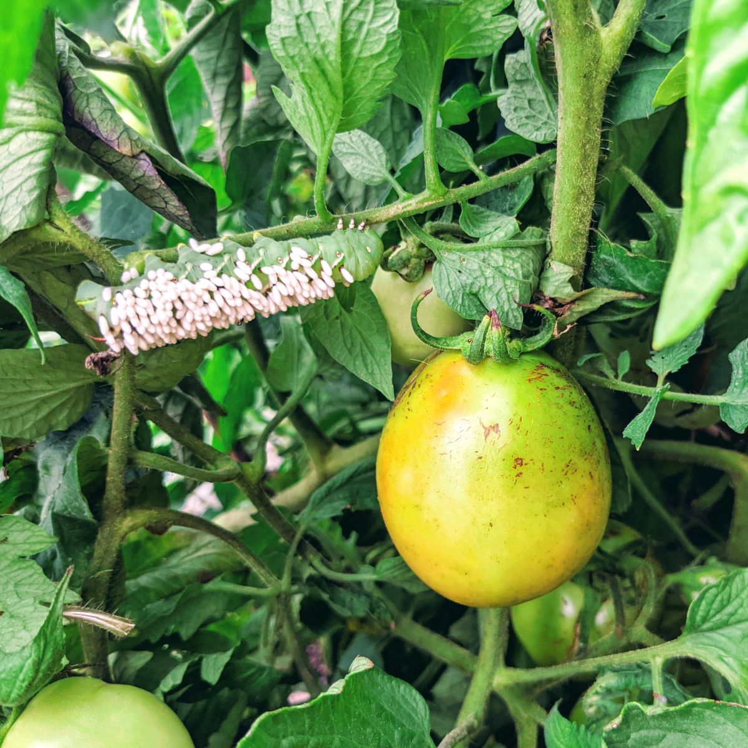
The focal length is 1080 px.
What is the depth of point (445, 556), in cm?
28.1
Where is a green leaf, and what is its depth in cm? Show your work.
Pixel: (130, 151)
Edge pixels: (57, 36), (212, 235)
Apparent size = √((212 − 57)² + (235 − 36)²) = 252 px
Physical size ≈ 6.5 cm
Depth = focal length × physical size / apparent size = 1080 × 6.5 / 252 = 27.9 cm
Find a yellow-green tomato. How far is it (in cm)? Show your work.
Pixel: (493, 476)
Edge pixels: (479, 364), (511, 604)
Apparent size = √((511 − 479)² + (604 − 364)²) = 242 px
Physical size ≈ 6.3 cm
Depth = focal length × physical size / apparent size = 1080 × 6.3 / 242 = 28.1 cm
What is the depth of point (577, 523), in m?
0.282
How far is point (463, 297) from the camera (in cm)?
28.1
